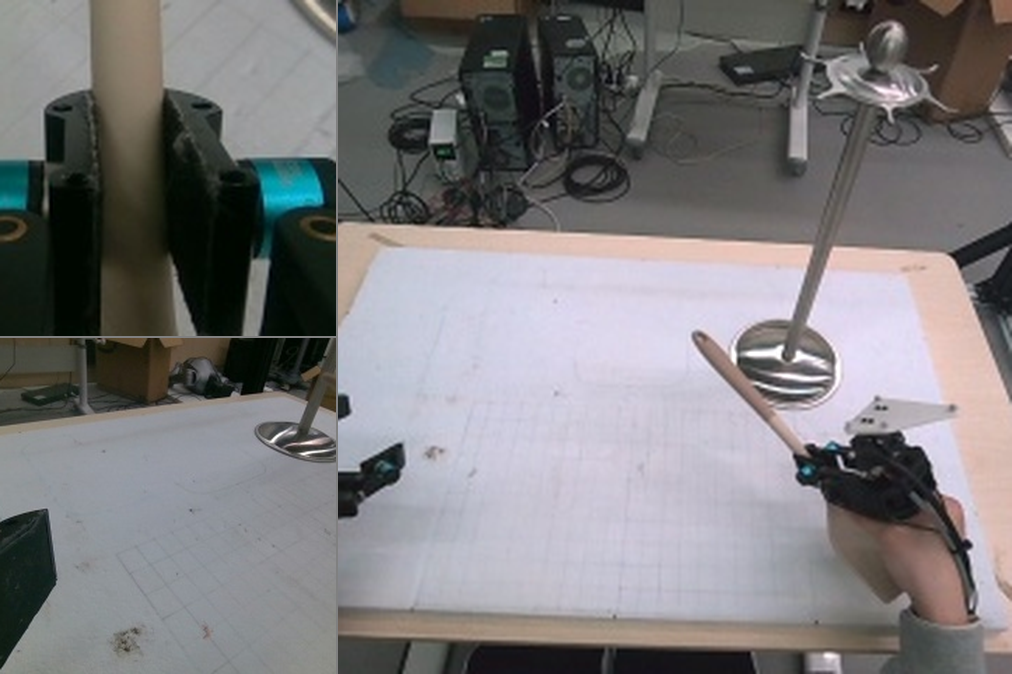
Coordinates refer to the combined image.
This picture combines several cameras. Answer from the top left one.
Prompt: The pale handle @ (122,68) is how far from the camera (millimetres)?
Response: 95 mm

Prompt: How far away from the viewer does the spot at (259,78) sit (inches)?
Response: 8.2 in

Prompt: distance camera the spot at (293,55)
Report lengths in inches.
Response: 8.4 in

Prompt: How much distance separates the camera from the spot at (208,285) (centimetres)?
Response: 8.2 cm

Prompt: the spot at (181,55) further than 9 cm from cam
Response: Yes

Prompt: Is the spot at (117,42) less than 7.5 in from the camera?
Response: Yes

